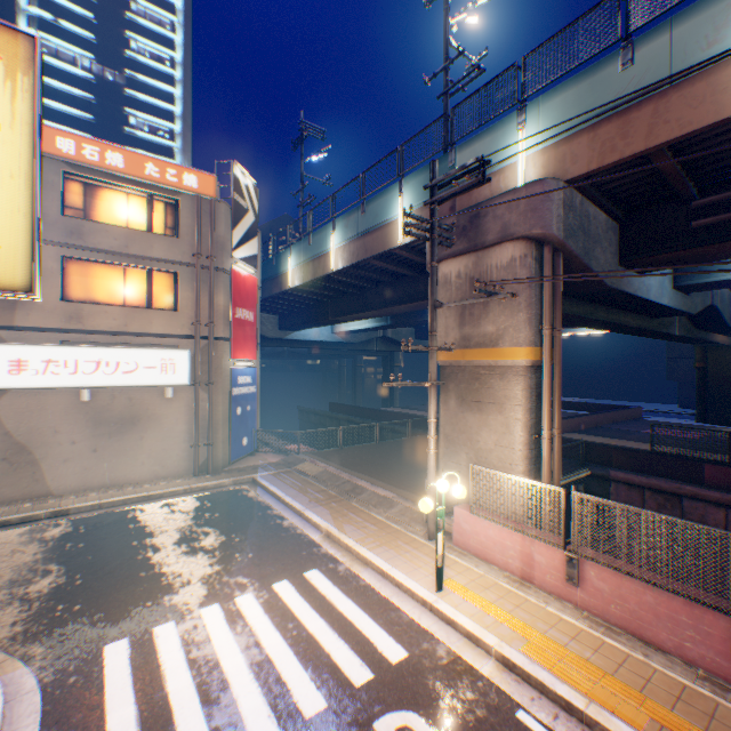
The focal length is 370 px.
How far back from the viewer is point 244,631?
657 centimetres

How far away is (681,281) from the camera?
47.1ft

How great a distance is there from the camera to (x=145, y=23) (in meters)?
38.3

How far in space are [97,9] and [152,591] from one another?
53.4m

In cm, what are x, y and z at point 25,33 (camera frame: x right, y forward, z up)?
(-435, 468, 424)

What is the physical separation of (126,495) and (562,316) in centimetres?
1656

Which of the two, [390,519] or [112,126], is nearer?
[390,519]

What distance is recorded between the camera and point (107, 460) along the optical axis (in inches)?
535

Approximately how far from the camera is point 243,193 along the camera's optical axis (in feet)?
57.8

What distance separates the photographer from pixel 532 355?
9414 mm

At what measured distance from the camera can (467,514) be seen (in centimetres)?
898

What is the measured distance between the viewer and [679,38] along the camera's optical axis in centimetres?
748

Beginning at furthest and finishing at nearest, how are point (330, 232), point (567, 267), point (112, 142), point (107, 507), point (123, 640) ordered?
point (112, 142)
point (330, 232)
point (107, 507)
point (567, 267)
point (123, 640)

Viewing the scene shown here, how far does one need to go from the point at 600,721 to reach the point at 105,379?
1574 cm

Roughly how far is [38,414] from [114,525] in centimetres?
510

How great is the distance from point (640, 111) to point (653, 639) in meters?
10.4

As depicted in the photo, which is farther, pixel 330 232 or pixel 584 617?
pixel 330 232

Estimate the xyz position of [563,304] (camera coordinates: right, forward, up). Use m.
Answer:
(6.63, 12.23, 2.04)

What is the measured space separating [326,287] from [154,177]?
34.8ft

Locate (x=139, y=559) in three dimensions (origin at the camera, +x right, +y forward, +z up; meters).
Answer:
(-5.54, 8.98, -4.75)

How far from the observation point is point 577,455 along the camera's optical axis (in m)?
17.1

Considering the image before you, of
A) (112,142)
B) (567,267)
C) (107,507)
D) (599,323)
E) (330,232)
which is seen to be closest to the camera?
(567,267)

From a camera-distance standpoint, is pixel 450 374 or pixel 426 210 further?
pixel 426 210
